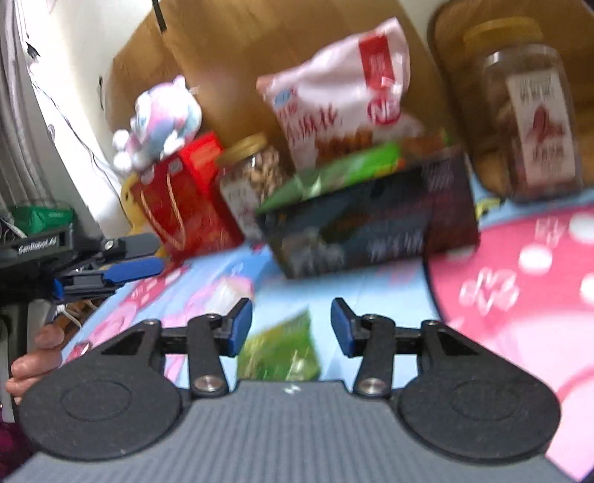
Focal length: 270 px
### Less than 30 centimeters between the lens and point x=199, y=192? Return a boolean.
False

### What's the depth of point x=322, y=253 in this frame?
25.2 centimeters.

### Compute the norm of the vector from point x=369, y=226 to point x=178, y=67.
49.7 centimeters.

